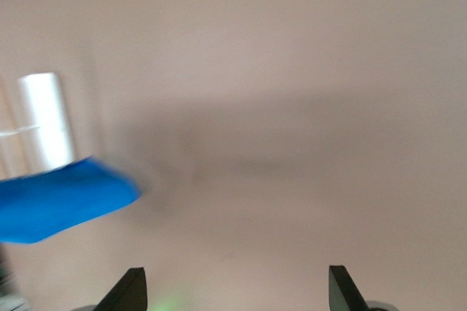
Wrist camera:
[INFO] sideways alignment to the towel located at column 59, row 197: left by 304 mm
[INFO] the towel located at column 59, row 197 depth from viewpoint: 491 mm
